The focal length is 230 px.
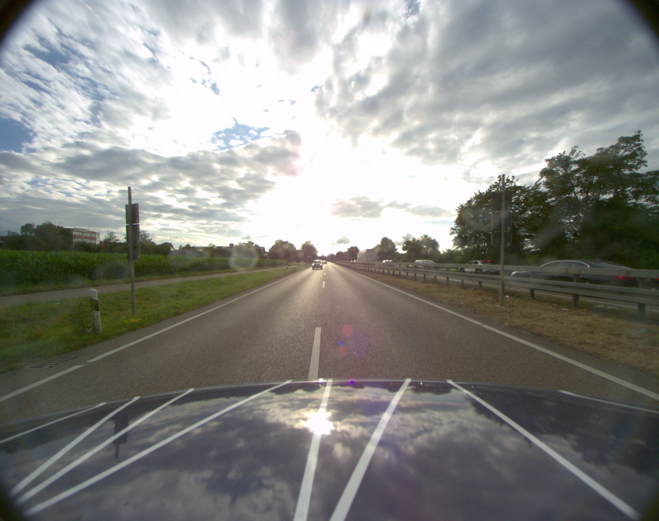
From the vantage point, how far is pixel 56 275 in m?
11.8

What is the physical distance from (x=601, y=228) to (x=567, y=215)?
2.09 m

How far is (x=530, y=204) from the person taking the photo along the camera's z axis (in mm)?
21307

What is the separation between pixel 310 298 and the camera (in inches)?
399

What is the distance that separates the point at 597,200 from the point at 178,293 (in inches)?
1094

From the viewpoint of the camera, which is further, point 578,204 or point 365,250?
point 365,250

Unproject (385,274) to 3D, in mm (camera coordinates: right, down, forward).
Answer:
(5309, 1142, 22667)

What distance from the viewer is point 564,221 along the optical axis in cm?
1784

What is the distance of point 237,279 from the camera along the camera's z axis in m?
21.2

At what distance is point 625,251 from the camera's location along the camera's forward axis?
49.7 ft

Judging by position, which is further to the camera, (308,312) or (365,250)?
(365,250)

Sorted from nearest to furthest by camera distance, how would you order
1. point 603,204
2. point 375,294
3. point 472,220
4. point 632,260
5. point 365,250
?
1. point 375,294
2. point 632,260
3. point 603,204
4. point 472,220
5. point 365,250

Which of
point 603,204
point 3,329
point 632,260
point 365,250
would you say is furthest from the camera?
point 365,250

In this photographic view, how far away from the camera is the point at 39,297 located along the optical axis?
997cm

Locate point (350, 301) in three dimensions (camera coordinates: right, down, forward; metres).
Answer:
(0.79, 1.50, 9.18)

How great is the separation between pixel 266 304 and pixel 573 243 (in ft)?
80.8

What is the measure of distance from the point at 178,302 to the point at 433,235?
44432 mm

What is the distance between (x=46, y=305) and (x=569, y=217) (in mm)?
30553

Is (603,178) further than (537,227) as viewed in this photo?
No

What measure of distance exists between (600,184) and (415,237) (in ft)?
124

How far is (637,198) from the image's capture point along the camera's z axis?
15.7 meters

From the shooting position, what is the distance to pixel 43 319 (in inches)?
266

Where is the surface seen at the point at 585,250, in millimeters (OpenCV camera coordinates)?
(19809, -948, 17997)
